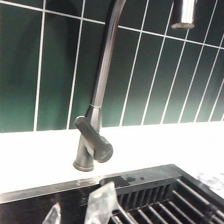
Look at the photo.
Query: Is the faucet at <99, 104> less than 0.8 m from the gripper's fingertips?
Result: Yes
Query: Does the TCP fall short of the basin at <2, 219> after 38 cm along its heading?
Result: No
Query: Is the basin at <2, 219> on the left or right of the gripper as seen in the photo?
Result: Left
